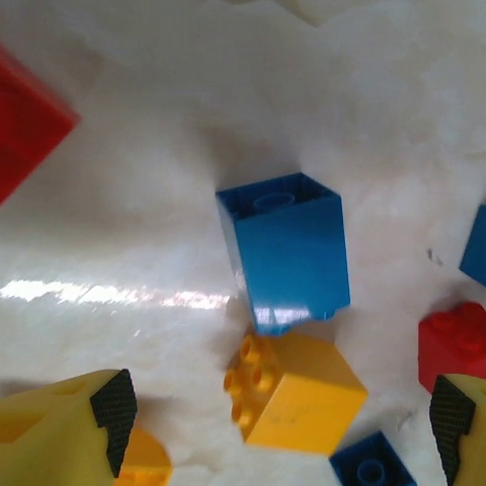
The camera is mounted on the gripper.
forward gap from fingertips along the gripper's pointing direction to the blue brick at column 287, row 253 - 3.2 cm
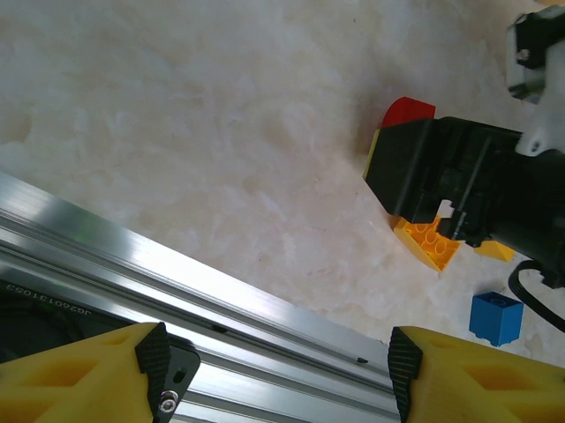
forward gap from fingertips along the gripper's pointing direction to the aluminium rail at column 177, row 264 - 12.0 cm
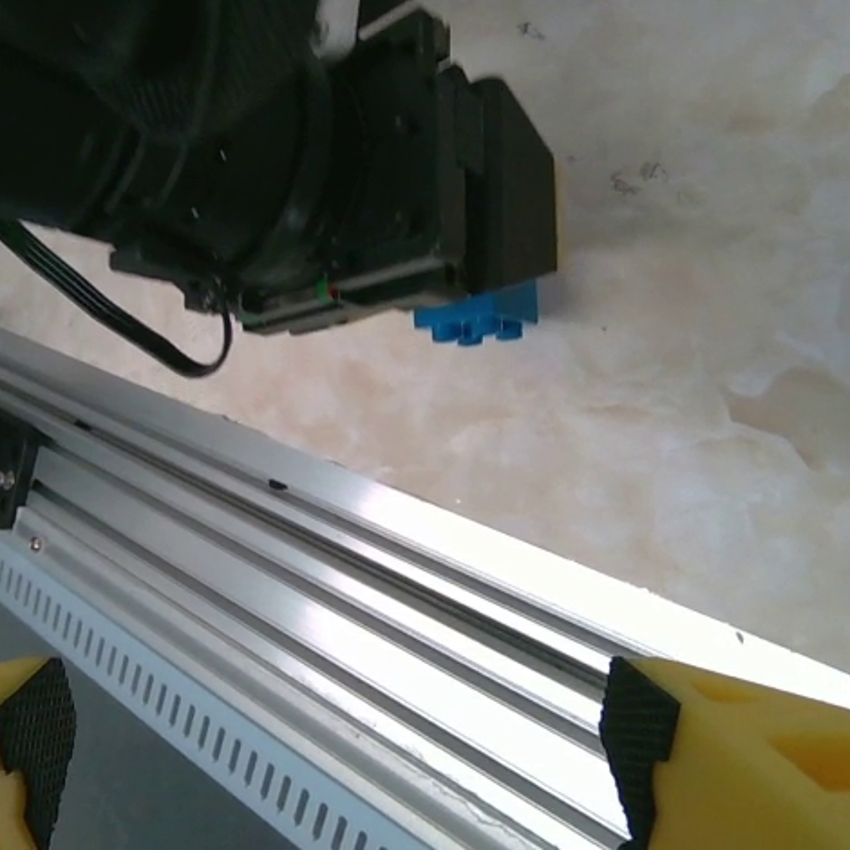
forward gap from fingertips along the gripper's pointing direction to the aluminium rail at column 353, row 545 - 19.7 cm
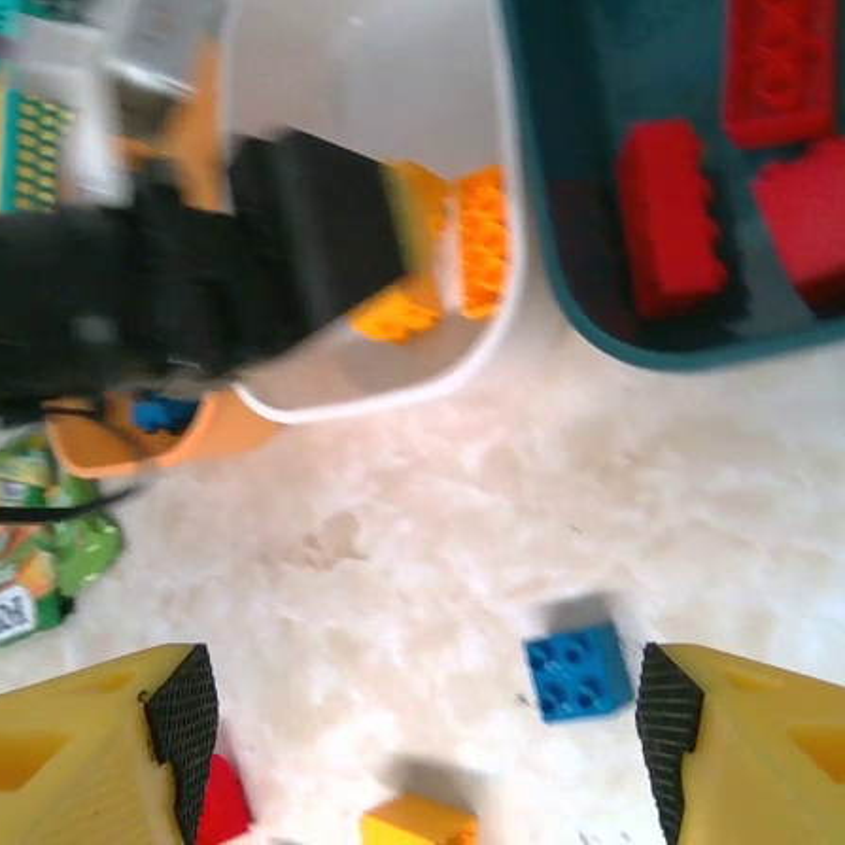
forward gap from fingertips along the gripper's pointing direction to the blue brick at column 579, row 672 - 13.6 cm
